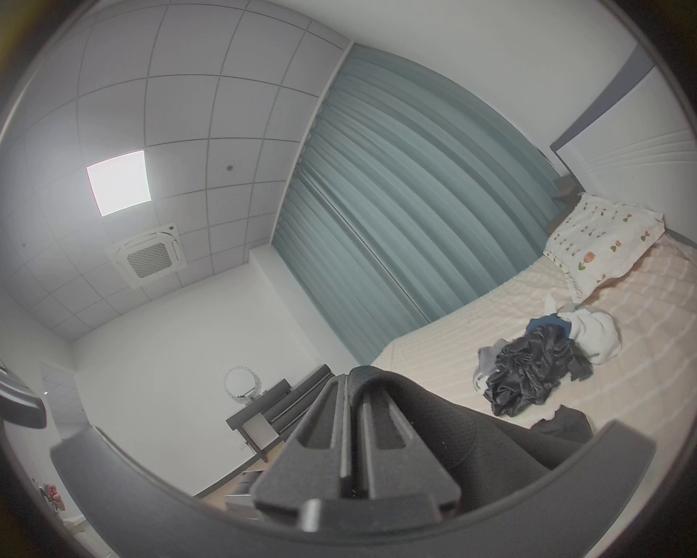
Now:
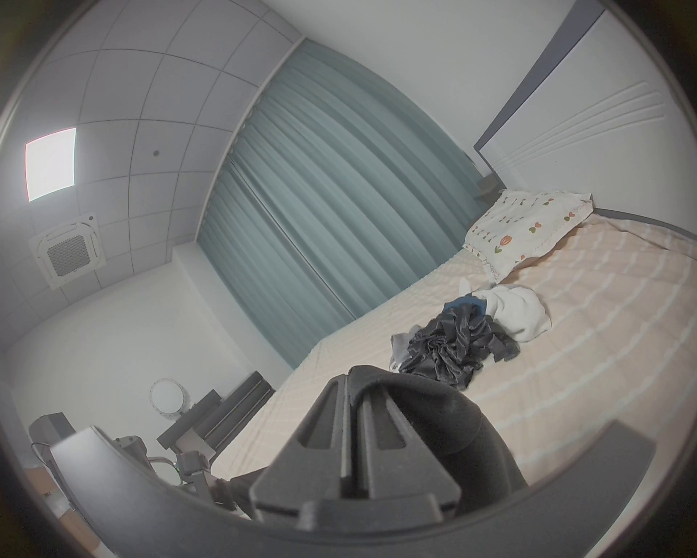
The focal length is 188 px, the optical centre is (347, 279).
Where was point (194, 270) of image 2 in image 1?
[271, 270]
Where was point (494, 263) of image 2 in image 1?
[577, 280]
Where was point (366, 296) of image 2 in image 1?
[440, 299]
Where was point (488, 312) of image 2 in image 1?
[572, 335]
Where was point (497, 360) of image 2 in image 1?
[573, 379]
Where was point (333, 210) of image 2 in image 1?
[408, 213]
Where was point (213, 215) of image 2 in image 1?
[287, 220]
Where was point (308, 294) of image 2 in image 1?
[381, 296]
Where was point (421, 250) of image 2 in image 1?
[499, 253]
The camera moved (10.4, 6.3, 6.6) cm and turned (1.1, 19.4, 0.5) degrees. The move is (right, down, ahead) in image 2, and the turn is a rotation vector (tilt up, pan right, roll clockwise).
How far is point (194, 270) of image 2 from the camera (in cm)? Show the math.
Match in image 1: (271, 270)
Lens distortion: too large to triangulate
Estimated depth ~ 249.7 cm
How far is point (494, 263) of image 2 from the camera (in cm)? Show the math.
Match in image 1: (577, 280)
Lens distortion: too large to triangulate
Estimated depth ~ 55.6 cm
